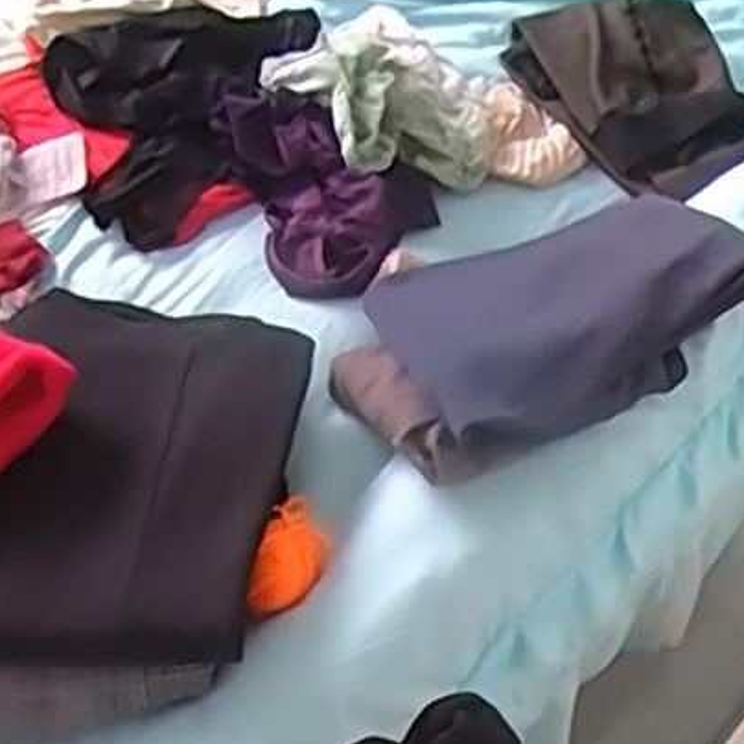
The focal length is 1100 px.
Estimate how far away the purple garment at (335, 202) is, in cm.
102.6
